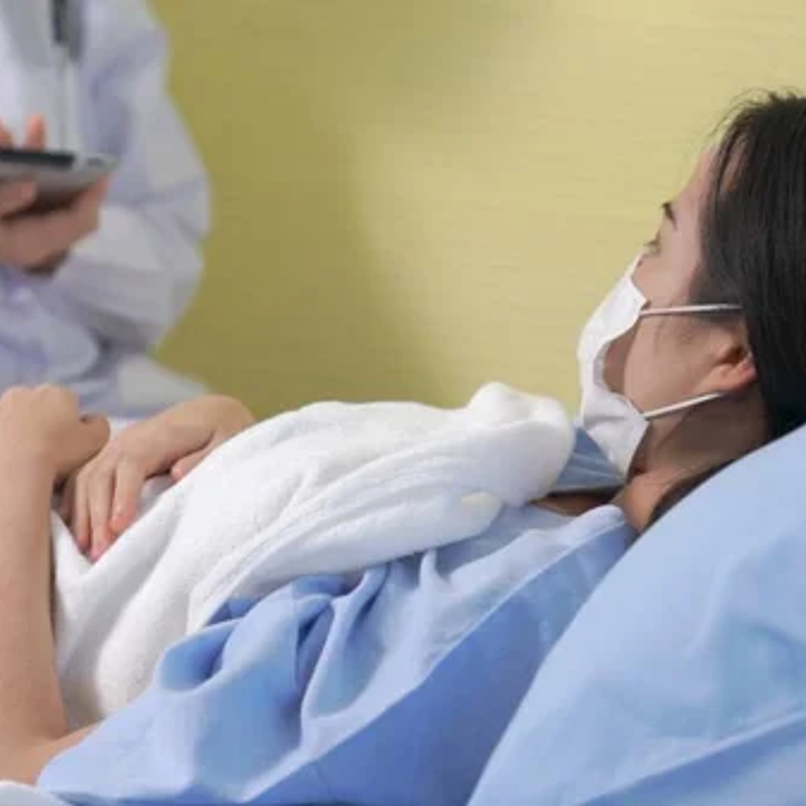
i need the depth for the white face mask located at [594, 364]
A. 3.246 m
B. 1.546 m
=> B
